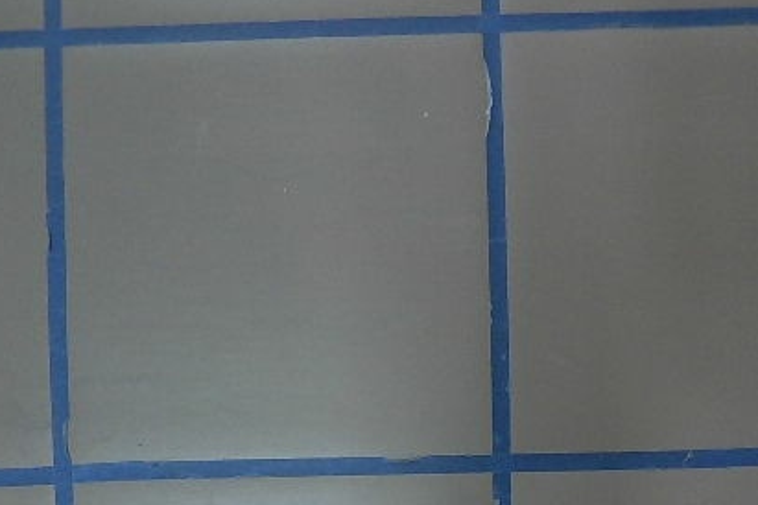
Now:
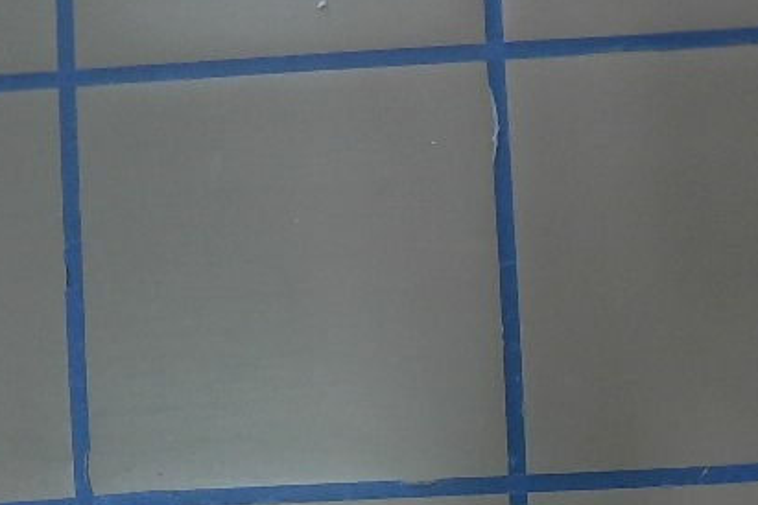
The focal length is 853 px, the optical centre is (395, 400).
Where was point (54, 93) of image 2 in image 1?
[39, 52]
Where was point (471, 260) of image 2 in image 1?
[460, 236]
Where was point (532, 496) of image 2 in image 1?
[515, 476]
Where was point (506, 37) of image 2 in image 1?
[502, 9]
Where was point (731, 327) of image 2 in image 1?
[720, 310]
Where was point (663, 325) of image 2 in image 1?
[652, 307]
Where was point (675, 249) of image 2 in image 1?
[667, 230]
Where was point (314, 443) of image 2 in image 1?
[297, 417]
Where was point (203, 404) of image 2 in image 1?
[186, 375]
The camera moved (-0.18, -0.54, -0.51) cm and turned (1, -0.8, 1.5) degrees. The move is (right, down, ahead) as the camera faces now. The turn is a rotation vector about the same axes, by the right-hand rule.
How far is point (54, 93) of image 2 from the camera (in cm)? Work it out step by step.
Match in image 1: (39, 52)
Lens distortion: small
Corrected for the turn = (39, 52) rotated by (-1, 0.8, -1.5) degrees = (47, 80)
Parallax in y = 80 - 93 = -13 px
Pixels from centre = 80 - 400 = -320 px
Depth = (focal length × move down - pixels from centre × move ahead) / parallax = (853 × (-0.54) - (-320) × (-0.51)) / (-13) = (-460.62 - 163.2) / (-13) = -623.82 / (-13) = 48.0 cm
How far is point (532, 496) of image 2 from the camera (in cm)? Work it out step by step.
Match in image 1: (515, 476)
Lens distortion: small
Corrected for the turn = (515, 476) rotated by (-1, 0.8, -1.5) degrees = (530, 488)
Parallax in y = 488 - 496 = -8 px, too small to triangulate
Estimated depth ≈ 47.0 cm
